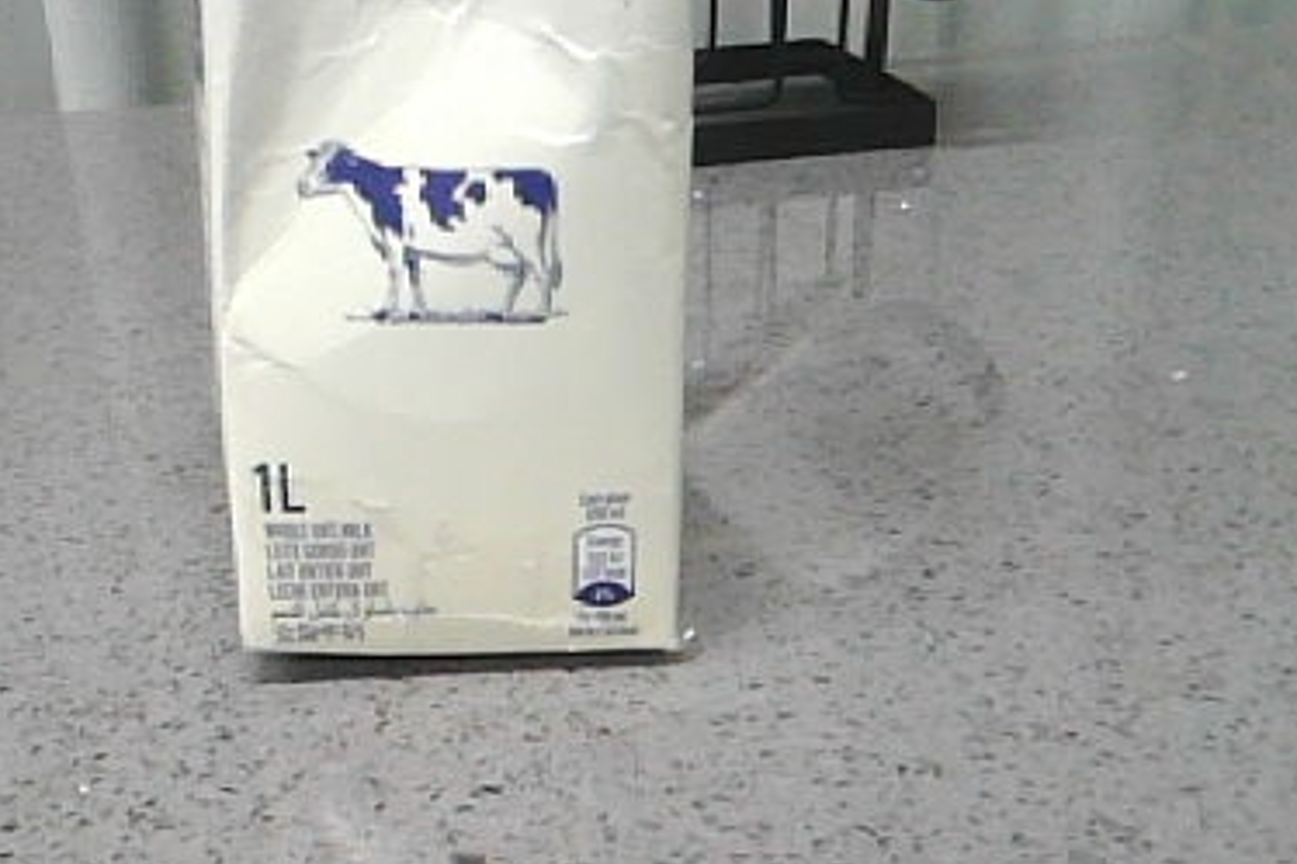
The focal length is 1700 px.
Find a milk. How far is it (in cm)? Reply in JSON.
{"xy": [449, 74], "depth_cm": 24.4}
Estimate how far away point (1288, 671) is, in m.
0.274
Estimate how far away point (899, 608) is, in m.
0.301
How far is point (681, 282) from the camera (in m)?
0.259
